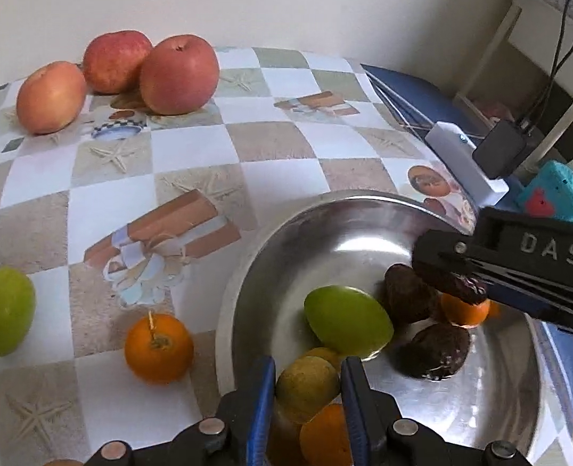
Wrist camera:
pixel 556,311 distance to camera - 132 millimeters
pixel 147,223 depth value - 204 millimeters
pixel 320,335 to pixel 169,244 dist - 110 millimeters
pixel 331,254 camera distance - 225 millimeters
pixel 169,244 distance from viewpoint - 201 millimeters
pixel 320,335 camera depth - 173 millimeters
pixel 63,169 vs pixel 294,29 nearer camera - pixel 63,169
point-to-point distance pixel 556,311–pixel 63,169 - 349 millimeters
